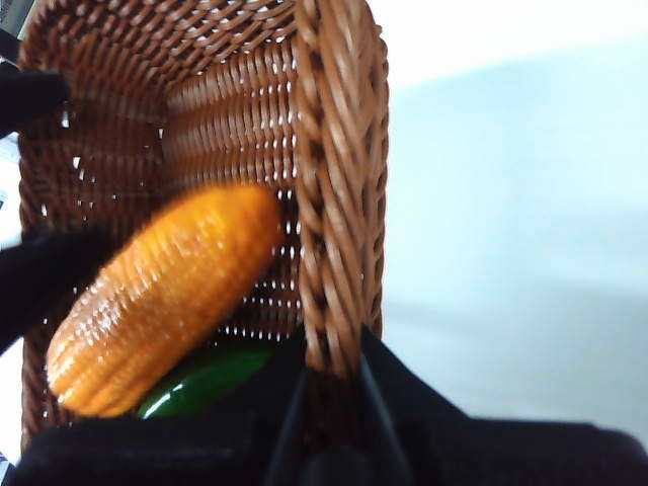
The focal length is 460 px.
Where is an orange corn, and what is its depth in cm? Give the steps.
Location: (183, 272)
Edge pixels: (59, 398), (266, 190)
Size in pixels = √((266 − 59)² + (398 − 190)²) = 293 px
Real size ≈ 11.0 cm
Distance = focal length × real size / size in pixels = 460 × 11.0 / 293 = 17.3 cm
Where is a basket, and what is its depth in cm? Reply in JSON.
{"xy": [196, 91], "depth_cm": 23.1}
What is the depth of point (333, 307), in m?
0.104
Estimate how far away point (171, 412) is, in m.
0.169
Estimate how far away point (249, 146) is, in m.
0.208
